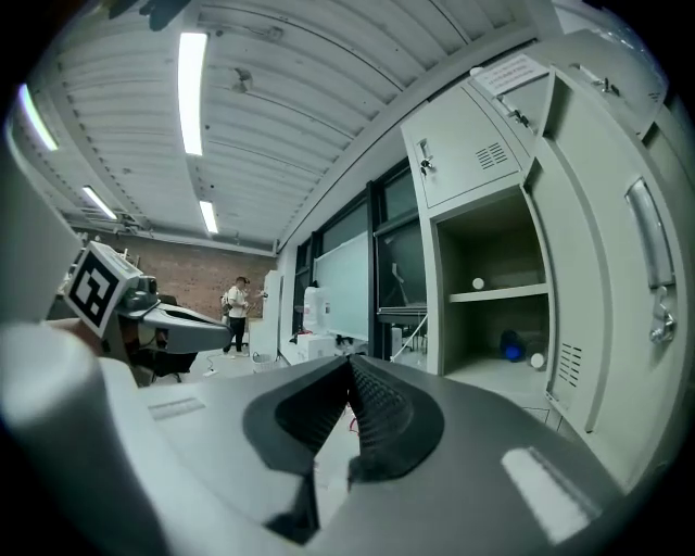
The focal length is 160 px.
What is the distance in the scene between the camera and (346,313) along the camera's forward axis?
206.1 cm

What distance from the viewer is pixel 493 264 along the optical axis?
549mm

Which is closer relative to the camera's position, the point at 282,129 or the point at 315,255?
the point at 282,129

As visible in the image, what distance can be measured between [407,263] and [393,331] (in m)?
0.686

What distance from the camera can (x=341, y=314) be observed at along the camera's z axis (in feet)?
7.100

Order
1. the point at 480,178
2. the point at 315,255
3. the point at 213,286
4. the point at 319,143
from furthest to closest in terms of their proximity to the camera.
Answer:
the point at 213,286, the point at 315,255, the point at 319,143, the point at 480,178

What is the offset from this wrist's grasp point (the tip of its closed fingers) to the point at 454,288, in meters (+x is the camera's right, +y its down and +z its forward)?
(0.319, -0.016, 0.334)

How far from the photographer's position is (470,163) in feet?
1.022

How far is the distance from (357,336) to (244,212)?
10.217 feet

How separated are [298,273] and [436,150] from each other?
3.644 meters

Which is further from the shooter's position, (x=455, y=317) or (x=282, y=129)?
(x=282, y=129)

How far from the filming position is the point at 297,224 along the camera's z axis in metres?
3.090

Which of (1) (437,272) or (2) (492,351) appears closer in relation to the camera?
(1) (437,272)

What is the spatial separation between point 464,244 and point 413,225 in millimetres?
847

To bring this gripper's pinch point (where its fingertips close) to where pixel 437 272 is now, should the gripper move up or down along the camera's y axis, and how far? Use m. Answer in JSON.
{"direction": "up", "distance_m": 0.063}

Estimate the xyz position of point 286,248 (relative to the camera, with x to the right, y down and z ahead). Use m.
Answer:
(-1.623, -0.708, 3.970)

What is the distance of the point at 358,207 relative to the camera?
7.242 ft

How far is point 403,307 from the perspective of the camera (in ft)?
4.175

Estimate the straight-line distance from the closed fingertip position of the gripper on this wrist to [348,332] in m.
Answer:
1.989

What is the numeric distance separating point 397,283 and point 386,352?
2.225 ft

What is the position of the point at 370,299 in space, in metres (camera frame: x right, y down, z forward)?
(0.198, 0.221, 1.537)

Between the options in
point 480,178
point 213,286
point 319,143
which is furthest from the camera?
point 213,286

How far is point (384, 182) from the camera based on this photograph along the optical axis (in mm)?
1773

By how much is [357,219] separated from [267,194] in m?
1.599

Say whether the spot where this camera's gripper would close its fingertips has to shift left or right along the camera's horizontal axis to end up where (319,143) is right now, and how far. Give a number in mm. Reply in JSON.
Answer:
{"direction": "left", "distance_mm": 337}

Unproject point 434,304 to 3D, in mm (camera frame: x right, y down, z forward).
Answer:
(210, 71, 376)

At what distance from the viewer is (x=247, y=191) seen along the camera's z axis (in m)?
2.243
